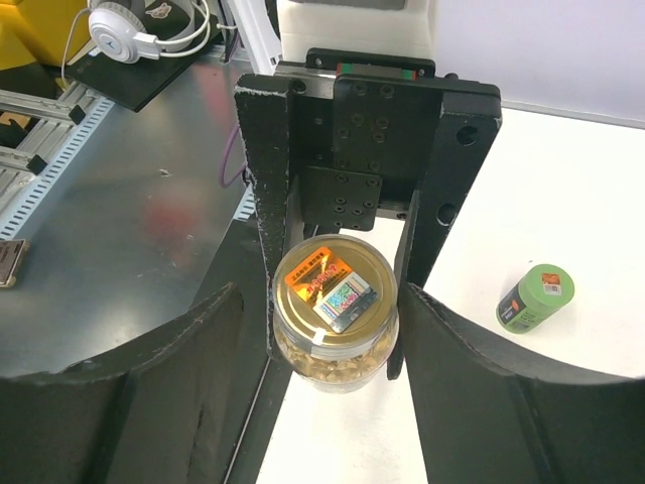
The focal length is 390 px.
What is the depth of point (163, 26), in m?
0.823
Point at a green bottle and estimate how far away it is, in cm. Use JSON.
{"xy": [545, 289], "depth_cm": 41.3}
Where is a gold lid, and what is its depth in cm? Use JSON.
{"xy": [300, 315], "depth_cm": 12.1}
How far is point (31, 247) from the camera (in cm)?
60.6
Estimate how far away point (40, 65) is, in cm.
188.2
